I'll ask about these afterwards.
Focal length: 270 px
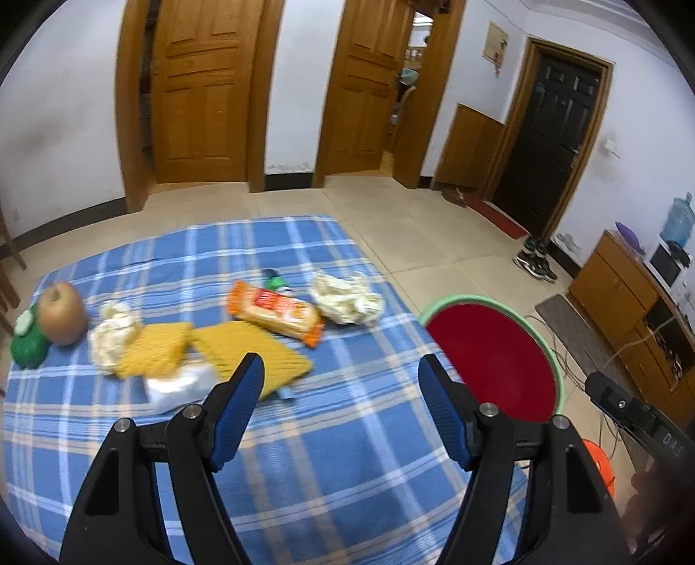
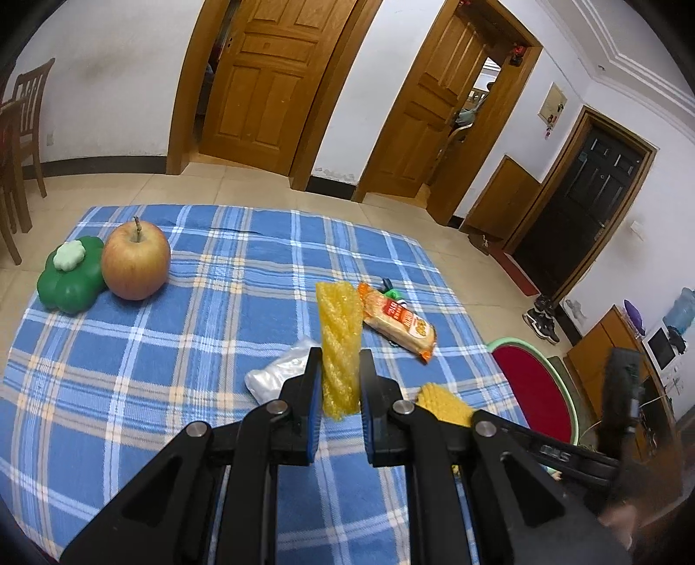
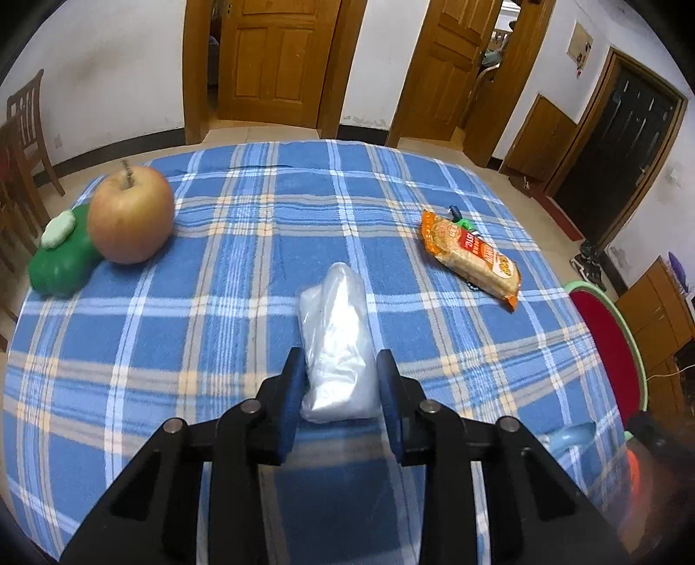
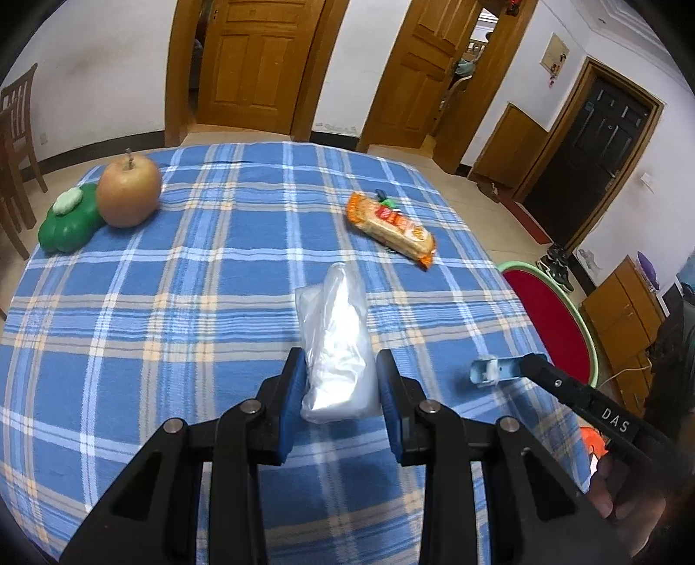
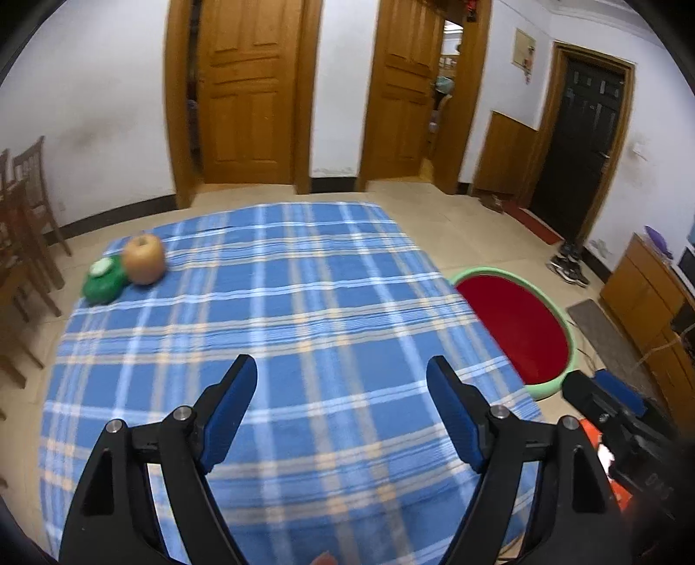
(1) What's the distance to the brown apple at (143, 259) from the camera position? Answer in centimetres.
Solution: 26.6
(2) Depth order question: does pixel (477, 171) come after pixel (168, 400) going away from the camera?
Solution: Yes
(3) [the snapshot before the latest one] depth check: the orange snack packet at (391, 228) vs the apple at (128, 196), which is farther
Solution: orange snack packet
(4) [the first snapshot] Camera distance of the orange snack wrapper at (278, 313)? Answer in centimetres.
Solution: 24.5
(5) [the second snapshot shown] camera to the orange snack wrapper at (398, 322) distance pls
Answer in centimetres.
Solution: 26.1
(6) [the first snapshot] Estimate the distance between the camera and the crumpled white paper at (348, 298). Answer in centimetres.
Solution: 25.2
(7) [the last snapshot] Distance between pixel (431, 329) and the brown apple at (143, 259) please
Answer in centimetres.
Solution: 36.0
